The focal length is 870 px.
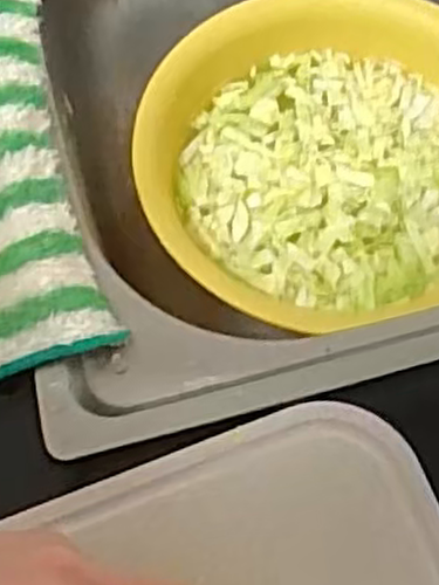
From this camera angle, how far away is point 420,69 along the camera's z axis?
2.114 ft

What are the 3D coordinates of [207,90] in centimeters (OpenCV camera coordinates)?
(-0.9, -15.1, 63.9)

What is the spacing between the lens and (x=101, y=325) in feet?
1.362

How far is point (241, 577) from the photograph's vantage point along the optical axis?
371 mm

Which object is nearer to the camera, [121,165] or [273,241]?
[273,241]

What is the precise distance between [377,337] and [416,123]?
10.50 inches

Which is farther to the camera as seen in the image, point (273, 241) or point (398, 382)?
point (273, 241)

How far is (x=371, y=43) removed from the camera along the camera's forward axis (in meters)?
0.645

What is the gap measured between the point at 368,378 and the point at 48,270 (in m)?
0.160

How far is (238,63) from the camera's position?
647 mm

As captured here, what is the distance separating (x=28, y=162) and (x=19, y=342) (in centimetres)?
9.7

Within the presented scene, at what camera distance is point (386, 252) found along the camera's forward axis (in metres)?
0.589

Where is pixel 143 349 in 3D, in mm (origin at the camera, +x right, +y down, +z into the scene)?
(-36, 27, 427)

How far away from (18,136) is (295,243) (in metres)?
0.213

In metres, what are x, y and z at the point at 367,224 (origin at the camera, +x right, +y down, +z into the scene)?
(0.103, -0.048, 0.599)

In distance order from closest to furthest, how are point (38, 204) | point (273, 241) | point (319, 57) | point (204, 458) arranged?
point (204, 458) < point (38, 204) < point (273, 241) < point (319, 57)

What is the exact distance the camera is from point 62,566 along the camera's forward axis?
0.293 meters

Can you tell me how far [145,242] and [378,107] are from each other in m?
0.228

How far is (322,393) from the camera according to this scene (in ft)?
1.305

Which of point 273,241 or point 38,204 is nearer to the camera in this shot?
point 38,204

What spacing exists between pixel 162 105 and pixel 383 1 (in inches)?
7.24

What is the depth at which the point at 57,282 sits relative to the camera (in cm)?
42.0

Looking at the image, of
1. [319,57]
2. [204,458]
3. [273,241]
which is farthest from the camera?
[319,57]
